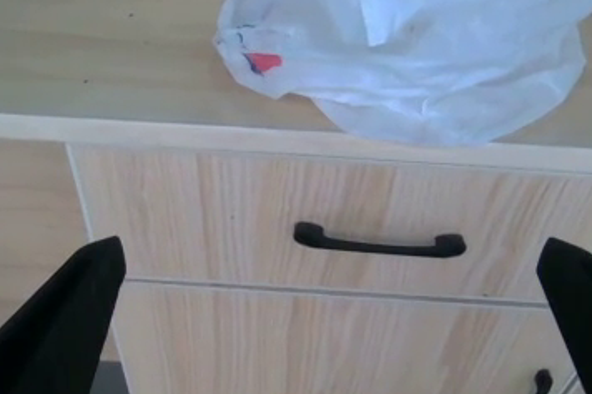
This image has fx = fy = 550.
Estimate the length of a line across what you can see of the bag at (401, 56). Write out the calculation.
True size ≈ 25.9 cm
Opposite edges: (222, 56), (584, 56)
Size in pixels = 584 - 222 = 362 px
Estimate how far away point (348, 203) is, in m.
0.39
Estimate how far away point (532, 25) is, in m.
0.32
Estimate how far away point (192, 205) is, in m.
0.39
